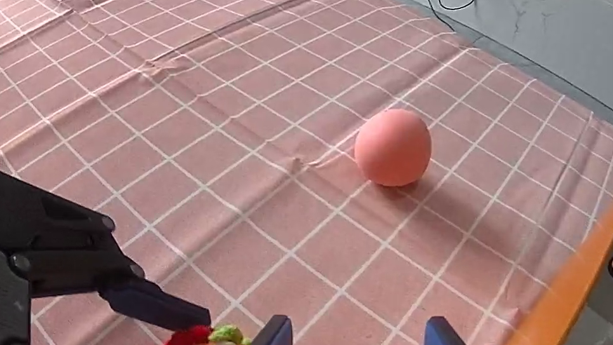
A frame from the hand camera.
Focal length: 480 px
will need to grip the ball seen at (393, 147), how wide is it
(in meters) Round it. It's about 0.05m across.
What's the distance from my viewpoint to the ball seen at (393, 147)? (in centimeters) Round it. That's 29cm.
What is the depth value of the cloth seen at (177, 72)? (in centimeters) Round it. The camera is 37cm from the cloth seen at (177, 72).
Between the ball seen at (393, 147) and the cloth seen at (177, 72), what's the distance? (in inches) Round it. Close to 8in.
